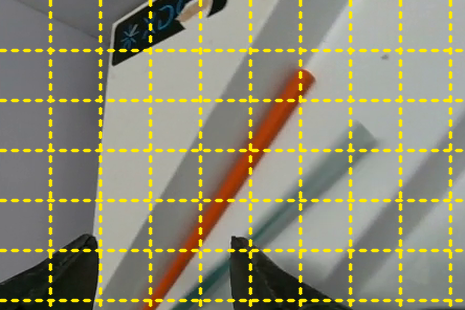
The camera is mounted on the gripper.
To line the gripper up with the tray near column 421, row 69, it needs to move 9.1 centimeters to the right.
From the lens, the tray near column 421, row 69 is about 14.3 centimeters away.
